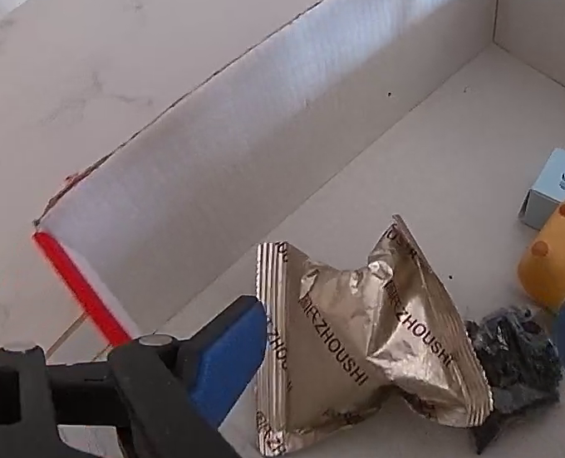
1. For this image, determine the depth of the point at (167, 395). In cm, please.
8.7 cm
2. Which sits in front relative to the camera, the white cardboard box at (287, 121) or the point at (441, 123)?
The white cardboard box at (287, 121)
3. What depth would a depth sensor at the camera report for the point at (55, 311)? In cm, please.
33.0 cm
